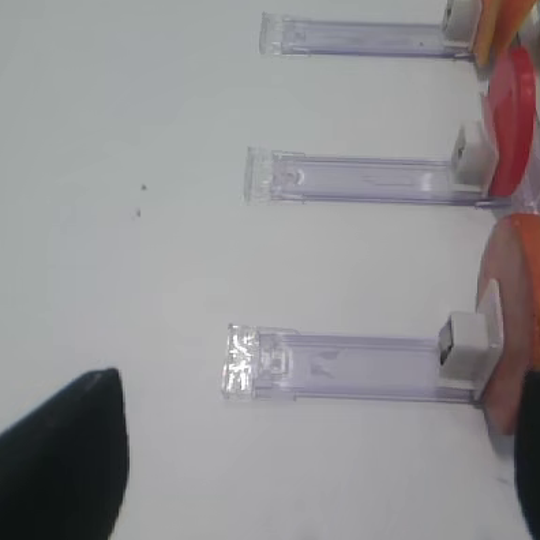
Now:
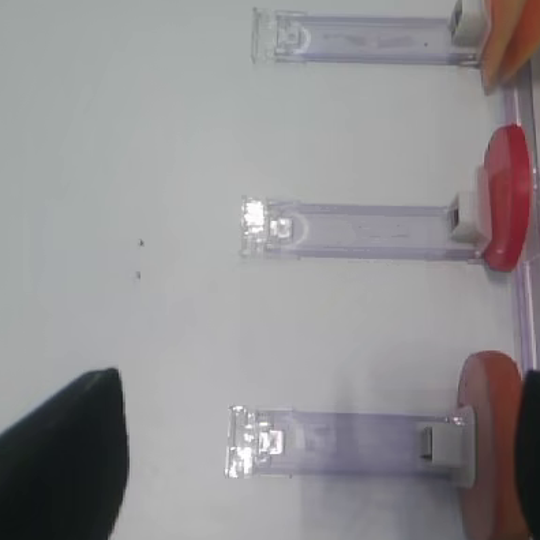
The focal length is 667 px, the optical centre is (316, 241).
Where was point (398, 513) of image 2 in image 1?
[417, 436]
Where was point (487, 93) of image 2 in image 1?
[480, 79]
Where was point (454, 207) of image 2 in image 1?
[458, 147]
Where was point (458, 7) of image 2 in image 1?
[450, 0]
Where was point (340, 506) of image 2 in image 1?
[350, 428]
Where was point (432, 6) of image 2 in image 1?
[425, 17]
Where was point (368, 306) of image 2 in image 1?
[376, 241]
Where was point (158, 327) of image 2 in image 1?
[156, 257]
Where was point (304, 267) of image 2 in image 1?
[309, 208]
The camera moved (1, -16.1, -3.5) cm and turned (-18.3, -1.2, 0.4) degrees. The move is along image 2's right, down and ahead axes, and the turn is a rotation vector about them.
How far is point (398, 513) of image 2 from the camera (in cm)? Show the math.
Same point in image 1: (417, 436)
Lens distortion: small
Corrected for the turn = (417, 436) rotated by (18.3, 1.2, -0.4) degrees = (428, 217)
Parallax in y = 217 - 513 = -296 px
Pixels from centre = 217 - 241 = -24 px
Depth = (focal length × move down - pixels from centre × move ahead) / parallax = (667 × (-16.1) - (-24) × (-3.5)) / (-296) = (-10738.7 - 84) / (-296) = -10822.7 / (-296) = 36.6 cm
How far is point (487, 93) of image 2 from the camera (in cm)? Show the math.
Same point in image 1: (480, 79)
Lens distortion: small
Corrected for the turn = (480, 79) rotated by (18.3, 1.2, -0.4) degrees = (518, -178)
Parallax in y = -178 - 93 = -271 px
Pixels from centre = -178 - 241 = -419 px
Depth = (focal length × move down - pixels from centre × move ahead) / parallax = (667 × (-16.1) - (-419) × (-3.5)) / (-271) = (-10738.7 - 1466.5) / (-271) = -12205.2 / (-271) = 45.0 cm
